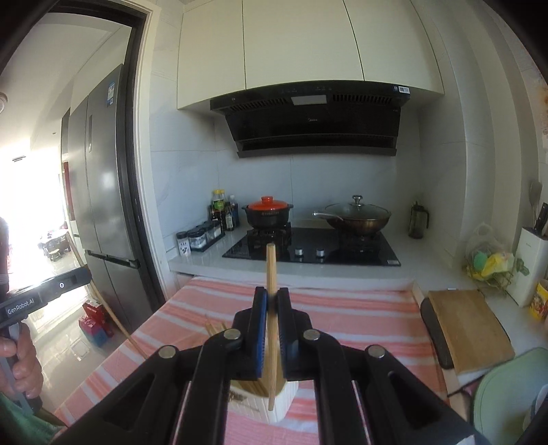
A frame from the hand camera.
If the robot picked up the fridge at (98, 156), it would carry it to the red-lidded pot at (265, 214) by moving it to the right in the frame.
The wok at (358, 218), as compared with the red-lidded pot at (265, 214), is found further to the right in the image.
